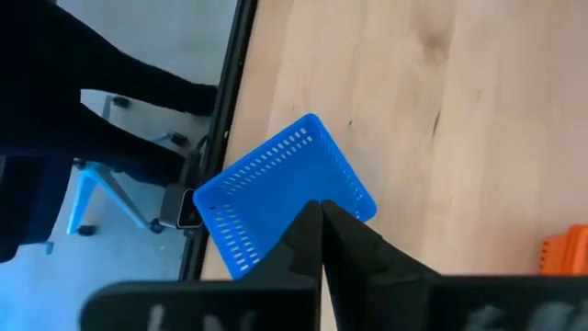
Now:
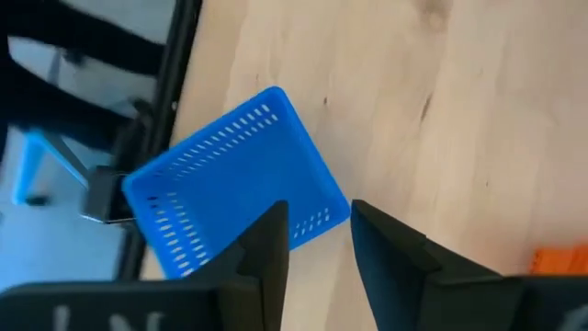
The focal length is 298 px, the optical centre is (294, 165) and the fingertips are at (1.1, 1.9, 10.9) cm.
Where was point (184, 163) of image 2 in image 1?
[238, 178]
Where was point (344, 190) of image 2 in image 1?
[372, 193]
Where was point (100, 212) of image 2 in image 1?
[174, 220]
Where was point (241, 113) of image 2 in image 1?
[284, 136]
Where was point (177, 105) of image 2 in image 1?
[228, 134]
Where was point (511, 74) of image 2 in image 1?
[506, 93]
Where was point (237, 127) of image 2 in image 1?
[281, 147]
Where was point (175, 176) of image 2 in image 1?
[229, 190]
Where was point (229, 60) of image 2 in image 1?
[270, 95]
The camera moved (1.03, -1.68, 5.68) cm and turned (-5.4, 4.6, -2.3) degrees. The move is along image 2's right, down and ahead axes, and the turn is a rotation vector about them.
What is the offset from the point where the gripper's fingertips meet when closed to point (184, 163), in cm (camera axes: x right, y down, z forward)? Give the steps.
In image 1: (238, 178)
Lens distortion: small
Corrected for the turn = (238, 178) rotated by (5.4, -4.6, 2.3) degrees = (213, 147)
Disparity in x = 213 - 184 = 29 px
Pixels from centre = 213 - 294 = -81 px
Depth = (focal length * move right - pixels from centre * move ahead) / disparity = (298 * 1.03 - (-81) * 5.68) / 29 = (306.94 - (-460.08)) / 29 = 767.02 / 29 = 26.4 cm
Right of the camera = (x - centre x) * depth / focal length = (184 - 294) * 26.4 / 298 = -9.7 cm
Down from the camera = (y - centre y) * depth / focal length = (163 - 165) * 26.4 / 298 = -0.2 cm
From the fingertips = (right, down, depth) - fingertips = (-9.7, -0.2, 26.4) - (1.1, 1.9, 10.9) = (-10.8, -2.1, 15.5) cm
Between the fingers? no
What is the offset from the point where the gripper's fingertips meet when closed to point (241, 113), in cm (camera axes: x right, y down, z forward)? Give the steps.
In image 1: (284, 136)
Lens distortion: small, but the parallax is too slight for a reliable depth
Depth by eye: about 22.6 cm
Right of the camera = (x - centre x) * depth / focal length = (241 - 294) * 22.6 / 298 = -4.0 cm
Down from the camera = (y - centre y) * depth / focal length = (113 - 165) * 22.6 / 298 = -3.9 cm
From the fingertips = (right, down, depth) - fingertips = (-4.0, -3.9, 22.6) - (1.1, 1.9, 10.9) = (-5.1, -5.8, 11.7) cm
Between the fingers? no
